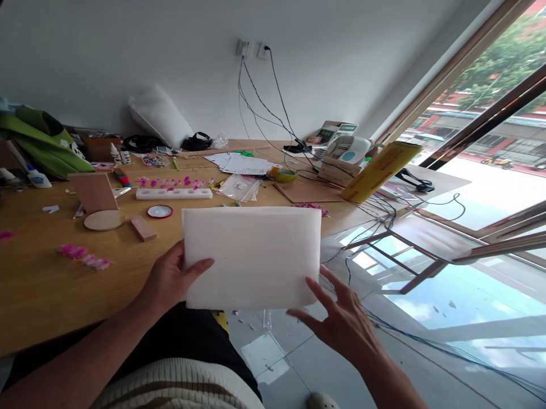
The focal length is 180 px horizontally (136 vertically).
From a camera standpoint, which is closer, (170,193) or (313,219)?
(313,219)

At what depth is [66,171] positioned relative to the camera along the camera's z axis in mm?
413

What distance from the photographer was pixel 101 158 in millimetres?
576

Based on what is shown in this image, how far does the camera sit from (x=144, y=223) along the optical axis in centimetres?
39.2

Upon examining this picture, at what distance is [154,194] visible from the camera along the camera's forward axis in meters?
0.505

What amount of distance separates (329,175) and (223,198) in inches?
24.94

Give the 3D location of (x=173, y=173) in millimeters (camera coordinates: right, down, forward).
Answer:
(-426, -182, 693)

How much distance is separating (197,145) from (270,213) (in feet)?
3.379

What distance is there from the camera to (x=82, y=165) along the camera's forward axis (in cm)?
45.6

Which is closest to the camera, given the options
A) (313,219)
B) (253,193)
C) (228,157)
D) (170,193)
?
(313,219)

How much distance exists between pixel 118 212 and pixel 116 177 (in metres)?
0.298

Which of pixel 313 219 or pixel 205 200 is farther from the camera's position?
pixel 205 200

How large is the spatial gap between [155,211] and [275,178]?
2.008 feet

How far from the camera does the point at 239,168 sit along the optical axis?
909 mm

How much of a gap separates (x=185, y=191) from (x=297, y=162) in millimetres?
894

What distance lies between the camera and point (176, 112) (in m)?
0.927

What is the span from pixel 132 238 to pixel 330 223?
642 mm

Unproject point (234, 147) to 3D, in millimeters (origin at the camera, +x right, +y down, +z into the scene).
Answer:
(-271, -546, 1256)

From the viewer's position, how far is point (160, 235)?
1.267 ft

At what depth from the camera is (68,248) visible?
0.879 ft

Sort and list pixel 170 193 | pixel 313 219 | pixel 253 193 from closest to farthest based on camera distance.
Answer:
pixel 313 219
pixel 170 193
pixel 253 193

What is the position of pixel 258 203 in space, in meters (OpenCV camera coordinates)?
(-0.055, -0.004, 0.675)
